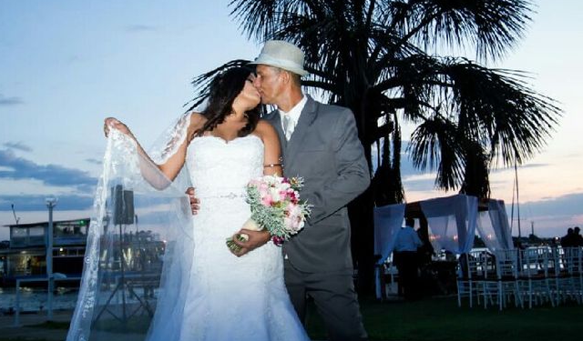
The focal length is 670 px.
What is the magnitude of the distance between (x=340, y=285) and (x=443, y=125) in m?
12.7

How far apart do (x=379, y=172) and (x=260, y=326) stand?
1364 cm

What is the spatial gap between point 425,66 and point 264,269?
426 inches

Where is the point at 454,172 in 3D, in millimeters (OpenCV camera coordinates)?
(3973, 38, 16673)

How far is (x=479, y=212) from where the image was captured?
16.2m

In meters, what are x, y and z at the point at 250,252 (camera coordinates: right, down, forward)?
(-0.20, 0.40, 3.29)

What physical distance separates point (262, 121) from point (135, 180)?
746 millimetres

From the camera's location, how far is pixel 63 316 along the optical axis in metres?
15.3

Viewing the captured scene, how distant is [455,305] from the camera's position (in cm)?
1319

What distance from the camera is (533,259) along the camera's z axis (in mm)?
12235

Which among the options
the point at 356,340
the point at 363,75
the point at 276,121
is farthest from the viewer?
the point at 363,75

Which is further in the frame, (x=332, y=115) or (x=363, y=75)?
(x=363, y=75)

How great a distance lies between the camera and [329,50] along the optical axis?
1337 cm

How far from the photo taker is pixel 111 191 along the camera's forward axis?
333 centimetres

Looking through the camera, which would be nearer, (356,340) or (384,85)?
(356,340)

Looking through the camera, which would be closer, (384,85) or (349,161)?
(349,161)

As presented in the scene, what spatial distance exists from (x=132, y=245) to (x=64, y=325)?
9829 mm

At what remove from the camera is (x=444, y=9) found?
45.2ft

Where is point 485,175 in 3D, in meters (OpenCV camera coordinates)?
(4.44, 0.10, 15.67)

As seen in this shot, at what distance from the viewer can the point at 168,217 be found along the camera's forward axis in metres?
3.45

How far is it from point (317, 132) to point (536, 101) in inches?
431

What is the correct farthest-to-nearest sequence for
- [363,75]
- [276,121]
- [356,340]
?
[363,75] > [276,121] > [356,340]

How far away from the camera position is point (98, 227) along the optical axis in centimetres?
321
